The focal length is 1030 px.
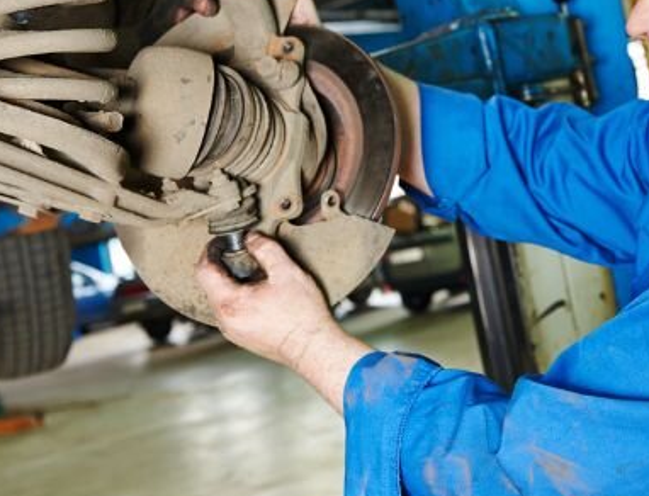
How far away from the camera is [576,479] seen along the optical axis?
83cm

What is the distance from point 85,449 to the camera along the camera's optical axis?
557 cm

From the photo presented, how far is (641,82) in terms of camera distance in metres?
1.85

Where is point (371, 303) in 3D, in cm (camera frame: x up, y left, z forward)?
(-57, -49, 1079)

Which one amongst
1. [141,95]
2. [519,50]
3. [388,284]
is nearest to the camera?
[141,95]

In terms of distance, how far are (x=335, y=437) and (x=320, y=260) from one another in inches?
145

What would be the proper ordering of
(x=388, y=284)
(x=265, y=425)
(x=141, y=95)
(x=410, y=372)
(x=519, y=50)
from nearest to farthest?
(x=410, y=372), (x=141, y=95), (x=519, y=50), (x=265, y=425), (x=388, y=284)

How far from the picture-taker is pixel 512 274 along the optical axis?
183 centimetres

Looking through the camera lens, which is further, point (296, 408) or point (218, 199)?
point (296, 408)

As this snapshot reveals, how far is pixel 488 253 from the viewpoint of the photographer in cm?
183

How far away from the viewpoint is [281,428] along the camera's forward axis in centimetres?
524

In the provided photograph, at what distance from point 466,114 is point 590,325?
630 mm

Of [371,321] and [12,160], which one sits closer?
[12,160]

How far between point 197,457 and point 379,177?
150 inches

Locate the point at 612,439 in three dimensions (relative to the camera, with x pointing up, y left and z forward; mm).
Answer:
(-155, -233, 826)

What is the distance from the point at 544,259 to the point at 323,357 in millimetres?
878

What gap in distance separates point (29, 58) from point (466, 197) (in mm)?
616

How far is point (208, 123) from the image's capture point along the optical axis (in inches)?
44.0

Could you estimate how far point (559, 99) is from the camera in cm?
178

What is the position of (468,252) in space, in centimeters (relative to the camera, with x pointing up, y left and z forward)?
(-1, -26, 186)

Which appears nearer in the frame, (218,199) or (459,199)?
(218,199)

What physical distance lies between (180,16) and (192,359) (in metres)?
8.03

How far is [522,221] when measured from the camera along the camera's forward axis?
1.41 metres
